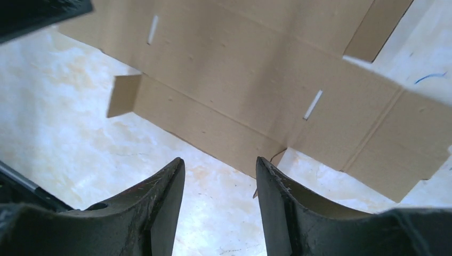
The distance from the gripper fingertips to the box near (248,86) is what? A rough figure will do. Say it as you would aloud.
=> Ninety-nine millimetres
